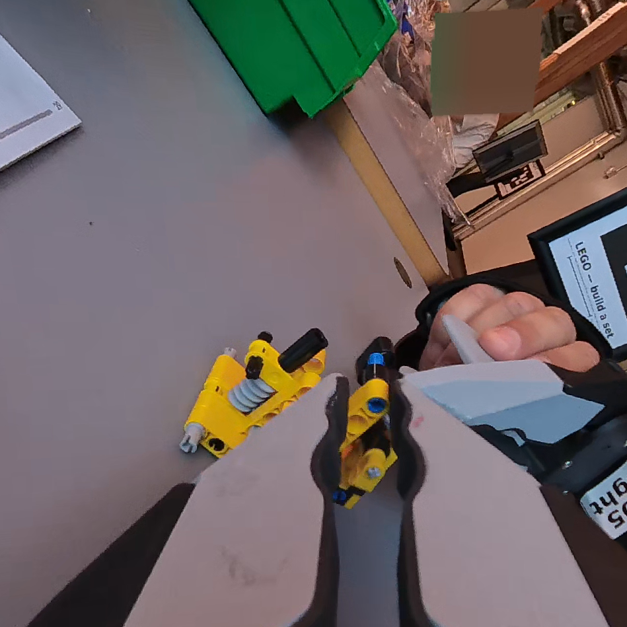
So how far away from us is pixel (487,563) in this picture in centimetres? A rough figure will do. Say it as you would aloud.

seven centimetres

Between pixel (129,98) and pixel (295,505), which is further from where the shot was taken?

pixel (129,98)

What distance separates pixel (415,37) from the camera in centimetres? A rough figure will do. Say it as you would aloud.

eighty-eight centimetres

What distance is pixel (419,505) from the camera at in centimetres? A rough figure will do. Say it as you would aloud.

eight centimetres

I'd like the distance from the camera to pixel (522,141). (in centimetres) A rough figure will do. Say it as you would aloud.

two hundred sixty-one centimetres

